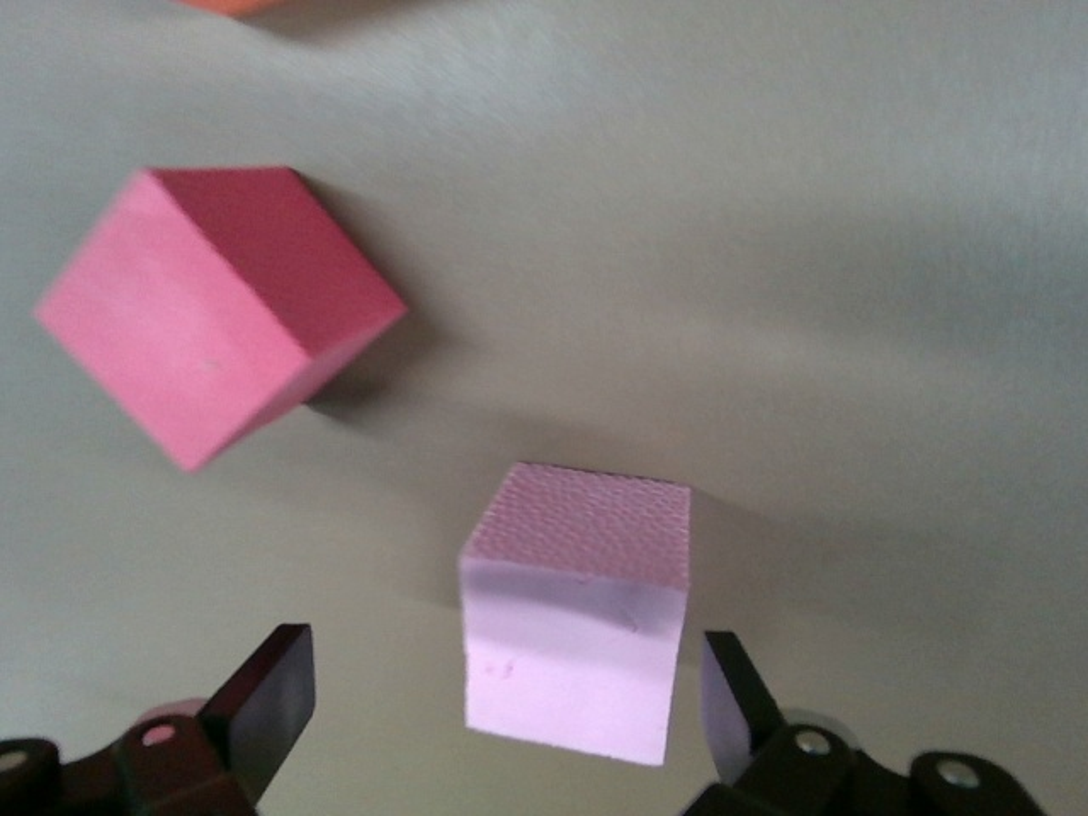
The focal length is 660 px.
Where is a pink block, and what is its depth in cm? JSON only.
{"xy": [578, 638], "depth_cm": 17.8}
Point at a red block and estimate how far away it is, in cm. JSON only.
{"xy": [215, 308], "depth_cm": 16.6}
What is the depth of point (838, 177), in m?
0.177
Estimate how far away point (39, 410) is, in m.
0.271
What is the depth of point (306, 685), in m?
0.149
